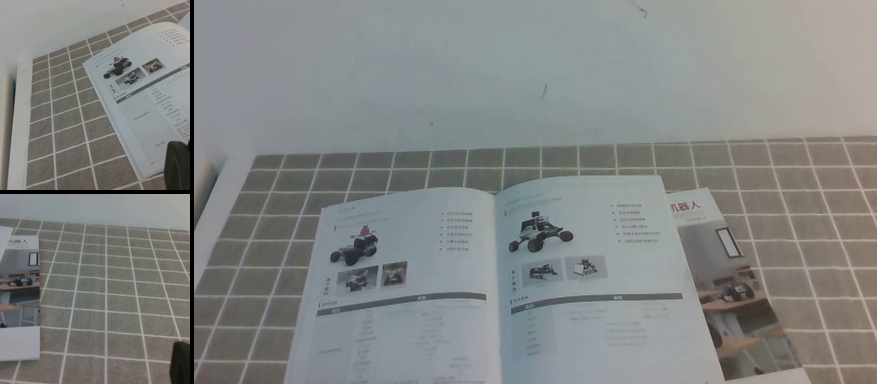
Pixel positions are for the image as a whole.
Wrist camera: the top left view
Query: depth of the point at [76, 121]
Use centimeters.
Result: 38
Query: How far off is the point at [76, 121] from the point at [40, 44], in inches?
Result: 11
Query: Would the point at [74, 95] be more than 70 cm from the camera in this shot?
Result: No
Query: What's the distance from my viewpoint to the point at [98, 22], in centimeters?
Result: 59
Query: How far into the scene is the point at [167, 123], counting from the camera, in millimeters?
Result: 323
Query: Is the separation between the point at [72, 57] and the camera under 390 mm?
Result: No
